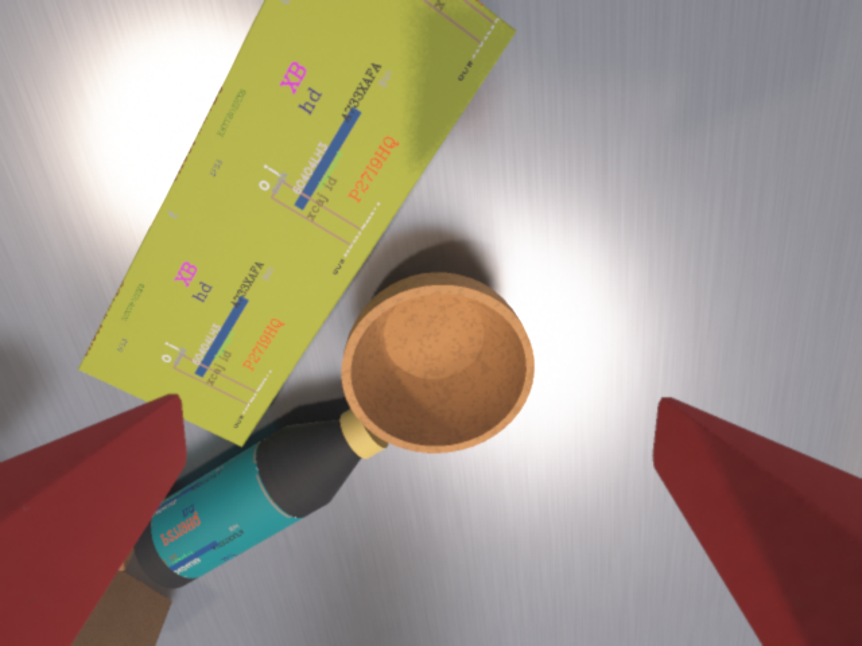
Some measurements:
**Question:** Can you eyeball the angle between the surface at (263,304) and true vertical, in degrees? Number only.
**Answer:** 90

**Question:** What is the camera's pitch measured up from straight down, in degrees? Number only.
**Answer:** 26

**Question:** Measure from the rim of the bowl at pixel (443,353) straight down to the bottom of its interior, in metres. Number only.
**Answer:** 0.04

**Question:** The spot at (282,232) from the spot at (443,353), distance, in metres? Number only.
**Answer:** 0.12

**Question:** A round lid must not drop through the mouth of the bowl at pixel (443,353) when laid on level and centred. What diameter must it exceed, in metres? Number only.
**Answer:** 0.09

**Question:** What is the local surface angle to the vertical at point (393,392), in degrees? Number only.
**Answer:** 30

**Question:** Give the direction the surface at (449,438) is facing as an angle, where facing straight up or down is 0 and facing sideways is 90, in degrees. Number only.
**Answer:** 87

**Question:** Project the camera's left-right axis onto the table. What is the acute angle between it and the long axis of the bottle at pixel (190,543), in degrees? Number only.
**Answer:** 33

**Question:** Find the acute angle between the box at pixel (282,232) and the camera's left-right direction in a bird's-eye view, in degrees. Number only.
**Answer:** 56

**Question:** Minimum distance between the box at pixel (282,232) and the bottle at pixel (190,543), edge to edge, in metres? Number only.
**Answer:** 0.01

